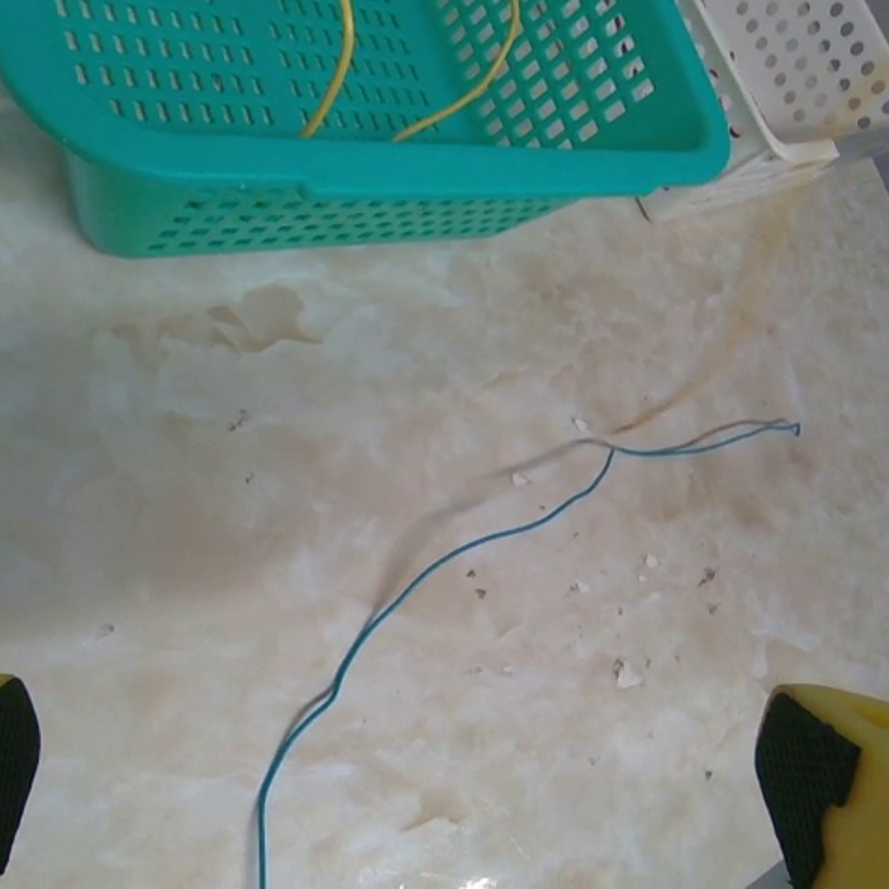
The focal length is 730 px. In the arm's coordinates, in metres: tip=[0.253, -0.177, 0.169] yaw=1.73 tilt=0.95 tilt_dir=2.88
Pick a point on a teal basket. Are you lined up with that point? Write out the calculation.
Teal basket: at (176, 102)
Where the gripper would land if lowered straight down: (136, 728)
Offset right in the image ~ -0.018 m (as if seen from straight overhead; perspective puts the point's pixel right of the landing spot)
Offset up in the image ~ 0.232 m
Image right, in the arm's axes = (cos(yaw), sin(yaw)) = (cos(1.73), sin(1.73)) = (-0.159, 0.987)
Image up, in the arm's axes = (-sin(yaw), cos(yaw)) = (-0.987, -0.159)
Move = offset right * image right + offset up * image up = -0.018 * (-0.159, 0.987) + 0.232 * (-0.987, -0.159) = (-0.226, -0.055) m
Goal = tip + move = (0.253, -0.177) + (-0.226, -0.055) = (0.027, -0.232) m
Distance to move = sqrt((-0.226)**2 + (-0.055)**2) = 0.233 m
Lined up (within 0.02 m)? 0.233 >= 0.02, so no
